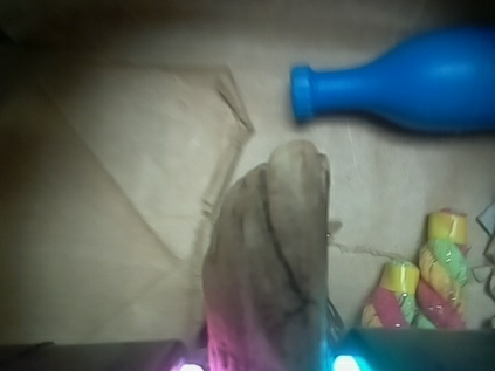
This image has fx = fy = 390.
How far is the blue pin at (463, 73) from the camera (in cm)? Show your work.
Real span ≈ 3.4 cm
Opposite edges: (463, 28), (463, 132)
Span in pixels = 132 - 28 = 104 px
Distance = focal length * real span / span in pixels = 390 * 3.4 / 104 = 12.8 cm
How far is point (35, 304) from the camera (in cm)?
14.7
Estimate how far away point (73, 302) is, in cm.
14.6
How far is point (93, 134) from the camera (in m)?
0.145
